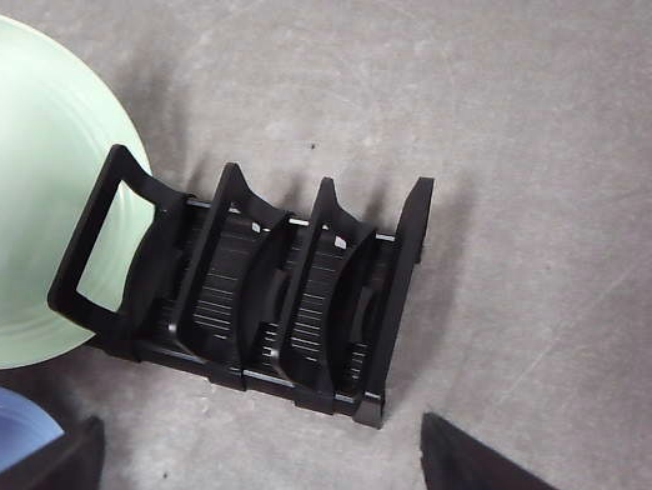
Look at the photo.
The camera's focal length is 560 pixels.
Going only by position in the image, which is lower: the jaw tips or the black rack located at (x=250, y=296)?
The jaw tips.
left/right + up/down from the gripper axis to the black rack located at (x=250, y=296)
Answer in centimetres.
0.8 centimeters to the left; 4.9 centimeters down.
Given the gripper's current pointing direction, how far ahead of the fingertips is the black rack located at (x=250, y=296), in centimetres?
~21.0 centimeters.
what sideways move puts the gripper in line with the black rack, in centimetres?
0.8 centimeters to the left.
